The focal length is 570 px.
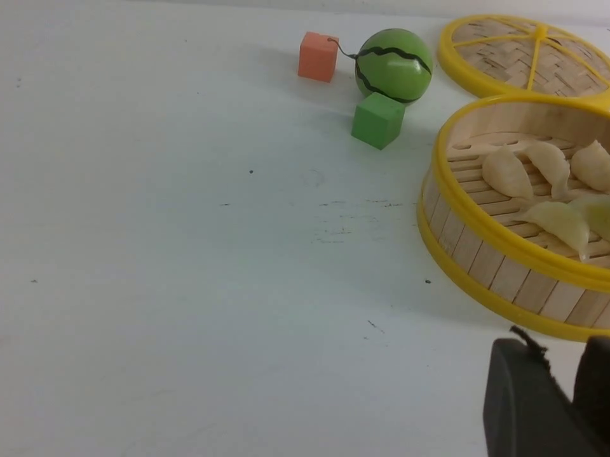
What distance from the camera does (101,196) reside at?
1.480 ft

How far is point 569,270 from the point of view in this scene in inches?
13.93

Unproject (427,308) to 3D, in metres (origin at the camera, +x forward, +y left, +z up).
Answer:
(0.397, -0.086, -0.056)

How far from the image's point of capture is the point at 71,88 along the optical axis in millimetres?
556

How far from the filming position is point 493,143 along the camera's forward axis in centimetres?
50.5

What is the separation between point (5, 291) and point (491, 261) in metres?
0.32

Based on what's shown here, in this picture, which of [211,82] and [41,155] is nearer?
[41,155]

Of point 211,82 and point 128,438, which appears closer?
point 128,438

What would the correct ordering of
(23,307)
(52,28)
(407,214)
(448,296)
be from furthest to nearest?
(52,28) > (407,214) > (448,296) > (23,307)

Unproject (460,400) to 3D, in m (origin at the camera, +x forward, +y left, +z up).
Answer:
(0.347, -0.095, -0.105)

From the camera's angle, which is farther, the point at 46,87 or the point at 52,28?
the point at 52,28

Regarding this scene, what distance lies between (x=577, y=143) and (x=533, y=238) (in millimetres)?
149

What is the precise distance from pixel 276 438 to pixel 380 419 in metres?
0.06

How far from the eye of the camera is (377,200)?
479 mm

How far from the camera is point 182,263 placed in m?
0.41

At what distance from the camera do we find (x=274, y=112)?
0.56 m

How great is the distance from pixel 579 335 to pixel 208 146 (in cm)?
33.4

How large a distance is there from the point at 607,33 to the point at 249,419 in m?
0.76

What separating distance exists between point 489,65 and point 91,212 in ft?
1.44

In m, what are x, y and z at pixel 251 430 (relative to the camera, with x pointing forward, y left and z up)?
(0.321, 0.030, -0.113)

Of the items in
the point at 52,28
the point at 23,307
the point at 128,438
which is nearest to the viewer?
the point at 128,438

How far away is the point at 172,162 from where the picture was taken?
0.49 m

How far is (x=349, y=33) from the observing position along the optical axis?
0.70 m
